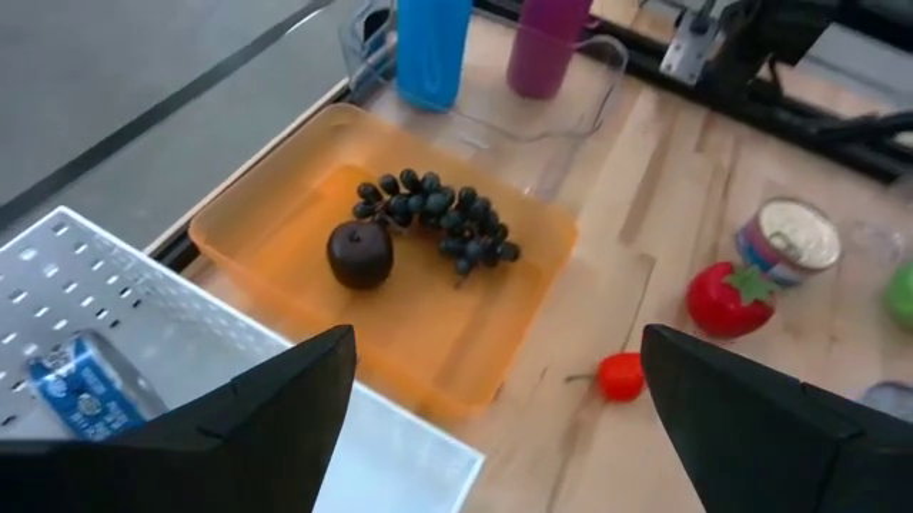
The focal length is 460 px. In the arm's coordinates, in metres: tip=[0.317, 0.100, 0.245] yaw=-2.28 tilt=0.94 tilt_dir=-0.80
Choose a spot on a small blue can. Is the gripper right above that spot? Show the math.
Small blue can: at (90, 385)
Spot straight below the gripper: (435, 474)
Gap right in the picture ≈ -0.193 m
Gap up in the picture ≈ 0.036 m
Picture right, in the arm's axes = (cos(yaw), sin(yaw)) = (cos(-2.28), sin(-2.28)) = (-0.651, -0.759)
Picture up, in the arm's axes = (-sin(yaw), cos(yaw)) = (0.759, -0.651)
Move = gap right × picture right + gap up × picture up = -0.193 × (-0.651, -0.759) + 0.036 × (0.759, -0.651) = (0.153, 0.123) m
Target = tip + move = (0.317, 0.100) + (0.153, 0.123) = (0.470, 0.223) m
Length of the move = √(0.153² + 0.123²) = 0.196 m
Lined up (within 0.02 m)? 0.196 ≥ 0.02, so no
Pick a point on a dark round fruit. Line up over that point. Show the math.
Dark round fruit: at (360, 244)
Spot straight below the gripper: (435, 474)
Gap right in the picture ≈ -0.065 m
Gap up in the picture ≈ 0.167 m
Picture right, in the arm's axes = (cos(yaw), sin(yaw)) = (cos(-2.28), sin(-2.28)) = (-0.651, -0.759)
Picture up, in the arm's axes = (-sin(yaw), cos(yaw)) = (0.759, -0.651)
Move = gap right × picture right + gap up × picture up = -0.065 × (-0.651, -0.759) + 0.167 × (0.759, -0.651) = (0.169, -0.059) m
Target = tip + move = (0.317, 0.100) + (0.169, -0.059) = (0.486, 0.041) m
Length of the move = √(0.169² + (-0.059)²) = 0.179 m
Lined up already (within 0.02 m)? 0.179 ≥ 0.02, so no
